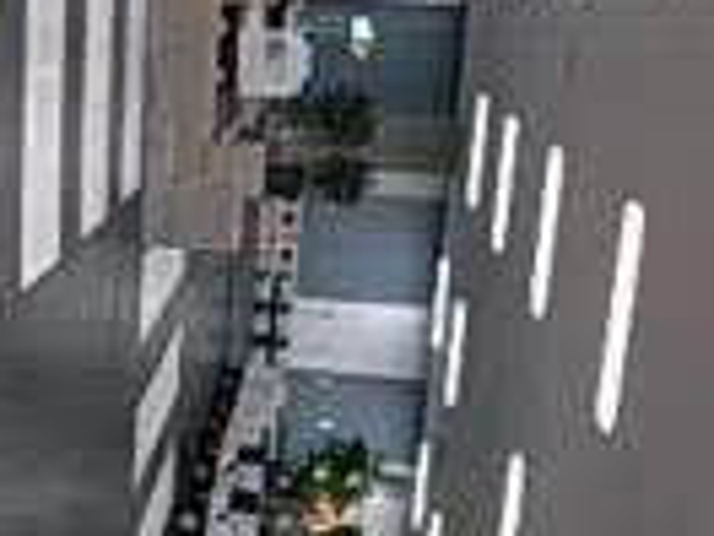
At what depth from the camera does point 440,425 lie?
13.038 m

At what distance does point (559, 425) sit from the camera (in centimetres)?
798.0

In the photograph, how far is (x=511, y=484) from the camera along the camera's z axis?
9299mm

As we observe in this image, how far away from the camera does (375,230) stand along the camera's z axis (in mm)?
13184

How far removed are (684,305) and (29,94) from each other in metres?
3.209

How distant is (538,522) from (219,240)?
3.122m

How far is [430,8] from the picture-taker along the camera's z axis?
1281.1 cm

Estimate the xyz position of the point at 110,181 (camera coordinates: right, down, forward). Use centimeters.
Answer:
(-120.1, -42.1, 559.6)

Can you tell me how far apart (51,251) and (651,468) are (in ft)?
10.279

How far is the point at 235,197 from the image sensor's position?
268.76 inches

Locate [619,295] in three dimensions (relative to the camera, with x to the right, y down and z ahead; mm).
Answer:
(1391, 149, 6777)

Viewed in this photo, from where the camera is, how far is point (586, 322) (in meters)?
7.586

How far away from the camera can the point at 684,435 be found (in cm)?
549.9

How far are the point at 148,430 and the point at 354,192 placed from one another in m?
5.964

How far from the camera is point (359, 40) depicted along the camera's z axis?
12880 mm

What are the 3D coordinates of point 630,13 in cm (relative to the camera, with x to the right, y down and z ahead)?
(153.2, -147.4, 716.6)
